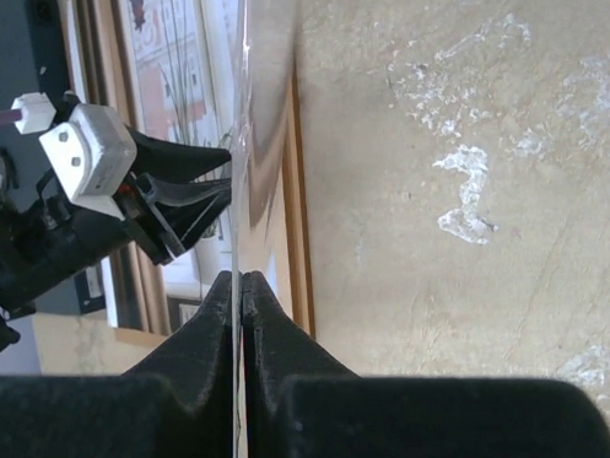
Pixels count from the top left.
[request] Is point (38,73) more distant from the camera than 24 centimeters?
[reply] yes
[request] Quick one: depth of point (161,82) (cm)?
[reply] approx. 50.9 centimeters
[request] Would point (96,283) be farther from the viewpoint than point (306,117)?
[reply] yes
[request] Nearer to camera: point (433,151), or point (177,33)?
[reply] point (433,151)
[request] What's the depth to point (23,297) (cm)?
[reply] approx. 35.4 centimeters
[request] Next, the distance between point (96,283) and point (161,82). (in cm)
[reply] approx. 27.1 centimeters
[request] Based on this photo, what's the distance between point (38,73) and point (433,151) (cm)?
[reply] approx. 48.5 centimeters
